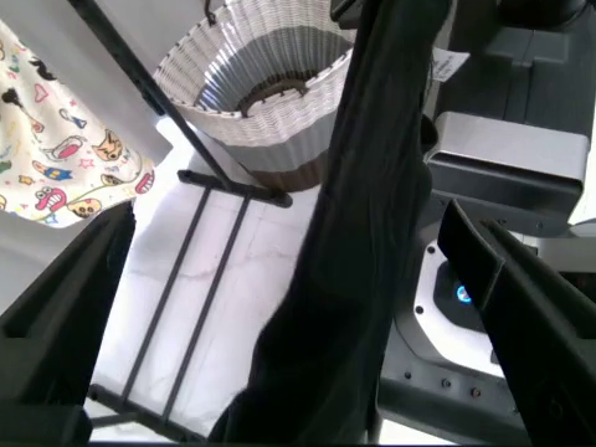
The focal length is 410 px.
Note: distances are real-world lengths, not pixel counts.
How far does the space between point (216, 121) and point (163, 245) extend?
0.562m

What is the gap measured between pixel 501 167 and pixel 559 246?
3.74 inches

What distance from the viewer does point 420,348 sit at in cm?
39.6

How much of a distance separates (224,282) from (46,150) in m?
0.736

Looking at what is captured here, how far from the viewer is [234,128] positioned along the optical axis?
89.1 cm

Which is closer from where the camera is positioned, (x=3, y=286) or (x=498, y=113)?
(x=498, y=113)

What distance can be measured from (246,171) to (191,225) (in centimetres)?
26.7

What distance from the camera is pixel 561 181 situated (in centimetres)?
43.8

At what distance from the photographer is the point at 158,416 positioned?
42.21 inches

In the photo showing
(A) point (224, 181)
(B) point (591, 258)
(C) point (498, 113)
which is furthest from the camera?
(A) point (224, 181)

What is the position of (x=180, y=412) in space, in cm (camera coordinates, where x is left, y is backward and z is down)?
(32.5, -107.9, 52.3)

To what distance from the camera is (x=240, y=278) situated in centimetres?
119.8

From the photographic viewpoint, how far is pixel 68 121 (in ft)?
1.670

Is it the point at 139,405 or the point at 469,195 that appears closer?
the point at 469,195

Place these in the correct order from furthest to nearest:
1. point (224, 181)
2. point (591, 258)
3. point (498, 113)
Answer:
point (224, 181), point (498, 113), point (591, 258)

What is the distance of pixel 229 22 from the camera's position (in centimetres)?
99.3

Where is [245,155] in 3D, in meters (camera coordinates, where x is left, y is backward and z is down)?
(0.139, -1.034, -0.172)

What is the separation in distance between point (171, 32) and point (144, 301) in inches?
35.26

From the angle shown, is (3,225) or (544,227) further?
(3,225)

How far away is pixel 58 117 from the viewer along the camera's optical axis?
49.9 cm

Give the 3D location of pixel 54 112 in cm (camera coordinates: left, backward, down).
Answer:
(31.6, -49.1, -14.4)

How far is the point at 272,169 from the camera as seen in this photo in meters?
1.096

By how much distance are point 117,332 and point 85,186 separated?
71.9cm
